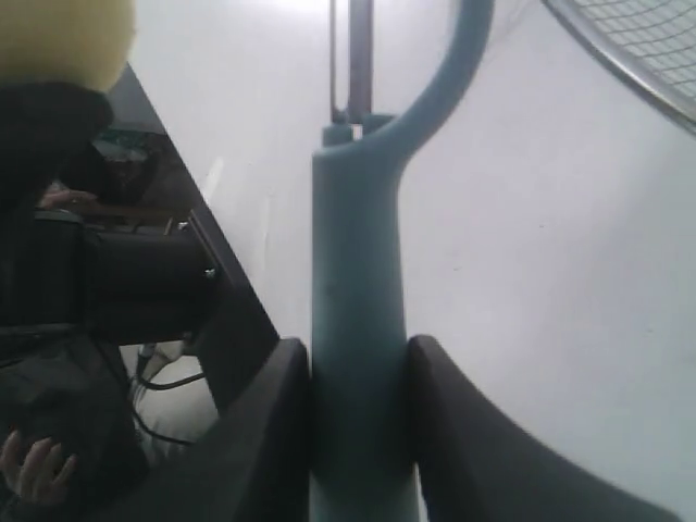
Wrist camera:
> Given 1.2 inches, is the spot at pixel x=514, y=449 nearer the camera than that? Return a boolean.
false
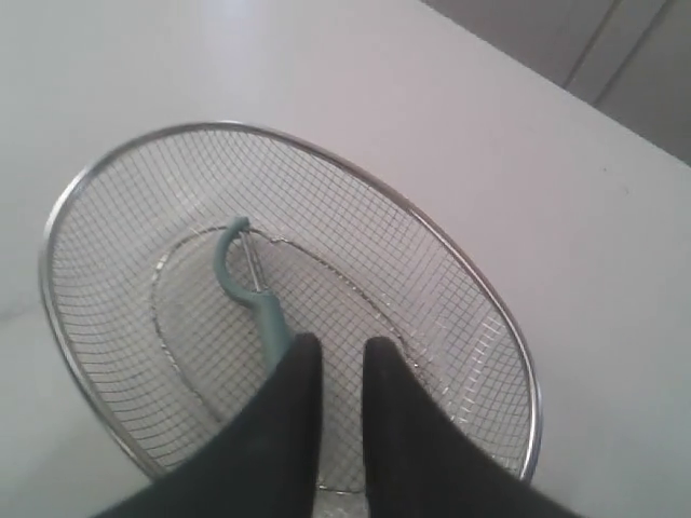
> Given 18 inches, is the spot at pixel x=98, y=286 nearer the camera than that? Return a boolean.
true
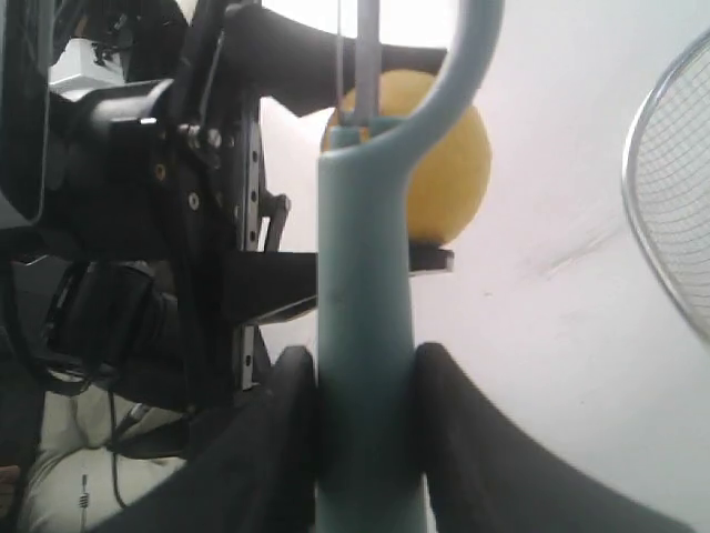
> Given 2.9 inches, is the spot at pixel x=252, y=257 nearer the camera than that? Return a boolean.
false
